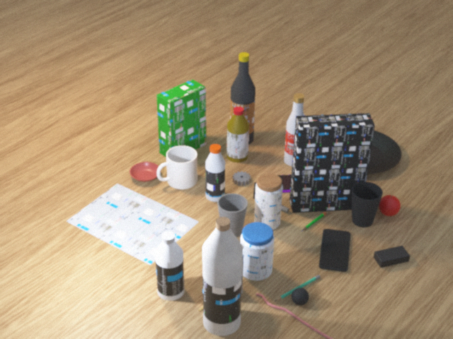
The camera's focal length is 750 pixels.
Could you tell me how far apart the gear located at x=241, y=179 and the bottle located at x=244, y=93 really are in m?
Close to 0.26 m.
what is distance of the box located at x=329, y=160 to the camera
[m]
Close to 2.00 m.
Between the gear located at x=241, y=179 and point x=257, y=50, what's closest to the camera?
That's the gear located at x=241, y=179.
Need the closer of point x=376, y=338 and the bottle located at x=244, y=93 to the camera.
Going with point x=376, y=338.
